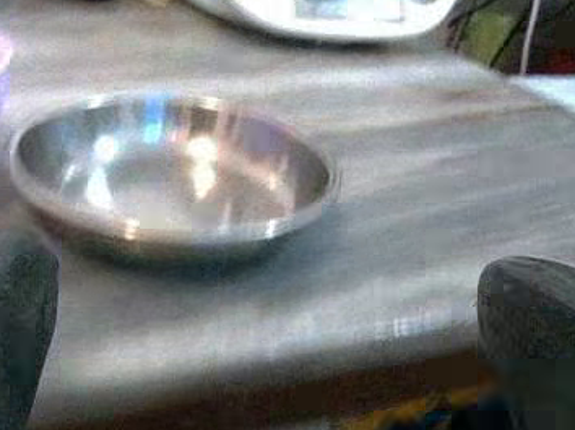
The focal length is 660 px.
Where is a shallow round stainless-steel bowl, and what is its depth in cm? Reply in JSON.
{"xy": [140, 176], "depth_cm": 34.5}
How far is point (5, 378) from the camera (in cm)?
7.9
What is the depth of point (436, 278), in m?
0.306
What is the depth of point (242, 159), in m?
0.364
